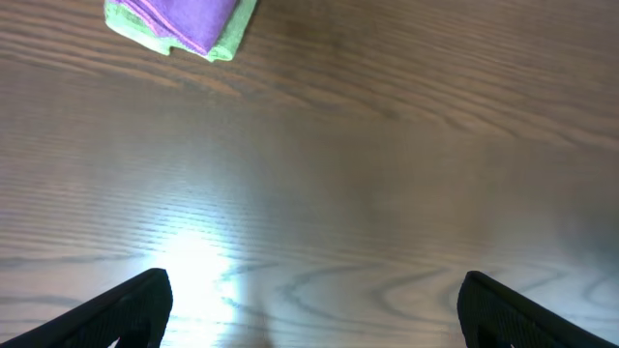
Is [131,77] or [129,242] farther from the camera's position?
[129,242]

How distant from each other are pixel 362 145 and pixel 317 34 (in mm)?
133

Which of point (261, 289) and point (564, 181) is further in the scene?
point (564, 181)

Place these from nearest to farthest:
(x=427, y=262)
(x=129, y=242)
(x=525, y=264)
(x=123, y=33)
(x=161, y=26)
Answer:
(x=161, y=26) → (x=123, y=33) → (x=129, y=242) → (x=427, y=262) → (x=525, y=264)

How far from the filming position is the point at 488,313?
0.079 m

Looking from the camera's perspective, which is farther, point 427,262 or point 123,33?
point 427,262

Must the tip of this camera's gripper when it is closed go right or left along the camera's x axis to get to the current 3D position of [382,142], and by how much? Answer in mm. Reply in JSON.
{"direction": "right", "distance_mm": 85}

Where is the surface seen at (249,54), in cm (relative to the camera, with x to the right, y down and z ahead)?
(-6.6, -12.6, 33.1)

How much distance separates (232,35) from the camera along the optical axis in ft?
0.957

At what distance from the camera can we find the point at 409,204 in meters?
0.390

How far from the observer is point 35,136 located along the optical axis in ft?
0.996

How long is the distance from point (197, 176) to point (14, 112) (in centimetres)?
17.7

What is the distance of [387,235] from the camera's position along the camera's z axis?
39.0 cm

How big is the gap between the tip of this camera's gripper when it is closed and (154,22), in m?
0.264

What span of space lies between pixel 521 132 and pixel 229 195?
0.378 m

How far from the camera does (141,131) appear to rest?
1.054 feet

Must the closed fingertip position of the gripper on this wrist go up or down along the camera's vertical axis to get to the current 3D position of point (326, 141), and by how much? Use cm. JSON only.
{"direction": "up", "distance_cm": 7.1}

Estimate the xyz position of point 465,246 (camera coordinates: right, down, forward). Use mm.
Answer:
(204, 95, 414)

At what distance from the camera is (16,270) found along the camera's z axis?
316mm

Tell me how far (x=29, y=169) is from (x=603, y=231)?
2.380 ft

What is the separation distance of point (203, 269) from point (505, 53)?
1.462ft

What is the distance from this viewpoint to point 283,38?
335 mm

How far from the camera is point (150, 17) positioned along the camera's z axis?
256 millimetres

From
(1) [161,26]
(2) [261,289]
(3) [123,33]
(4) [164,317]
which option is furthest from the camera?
(2) [261,289]

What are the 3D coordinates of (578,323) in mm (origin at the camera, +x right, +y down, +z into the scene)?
(403, 225, 470)

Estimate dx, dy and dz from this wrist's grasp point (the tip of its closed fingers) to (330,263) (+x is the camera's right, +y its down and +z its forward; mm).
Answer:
(23, 74, 285)

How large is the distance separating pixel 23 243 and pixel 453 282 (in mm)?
497
